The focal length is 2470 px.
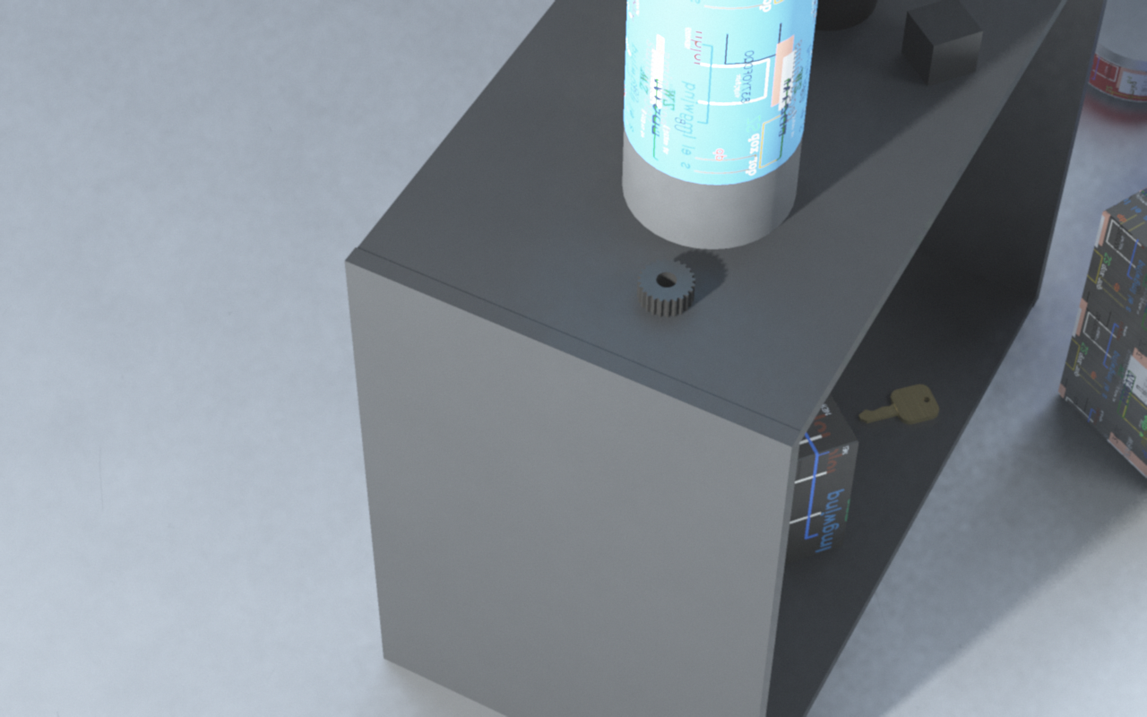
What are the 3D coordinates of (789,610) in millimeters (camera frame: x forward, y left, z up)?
(1298, -114, -133)

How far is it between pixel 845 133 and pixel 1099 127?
488mm

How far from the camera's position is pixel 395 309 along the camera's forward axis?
1056 millimetres

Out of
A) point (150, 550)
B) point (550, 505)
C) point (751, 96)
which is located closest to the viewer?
point (751, 96)

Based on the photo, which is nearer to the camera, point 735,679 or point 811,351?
point 811,351

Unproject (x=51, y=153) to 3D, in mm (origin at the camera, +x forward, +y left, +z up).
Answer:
(1520, 321, 126)

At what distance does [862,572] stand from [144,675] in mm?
381

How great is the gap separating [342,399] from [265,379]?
0.154 ft

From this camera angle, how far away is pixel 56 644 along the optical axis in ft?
4.239

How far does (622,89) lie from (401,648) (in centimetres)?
33.0

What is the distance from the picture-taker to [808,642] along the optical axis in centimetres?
128.5

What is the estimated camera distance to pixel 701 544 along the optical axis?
3.502 ft

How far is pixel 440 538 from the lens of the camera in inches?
46.16

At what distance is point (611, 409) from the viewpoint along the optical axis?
102.9 cm

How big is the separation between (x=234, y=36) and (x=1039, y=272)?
53.7 centimetres

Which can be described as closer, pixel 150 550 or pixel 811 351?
pixel 811 351

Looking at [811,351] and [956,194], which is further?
[956,194]

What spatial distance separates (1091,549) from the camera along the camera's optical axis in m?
1.335

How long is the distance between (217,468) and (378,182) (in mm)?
232

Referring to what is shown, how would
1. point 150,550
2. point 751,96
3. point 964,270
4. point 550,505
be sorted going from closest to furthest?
point 751,96 → point 550,505 → point 150,550 → point 964,270

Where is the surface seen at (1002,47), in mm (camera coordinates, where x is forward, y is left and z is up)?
(1136, -197, 143)

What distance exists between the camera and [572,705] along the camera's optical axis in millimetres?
1224

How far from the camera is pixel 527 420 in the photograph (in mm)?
1066
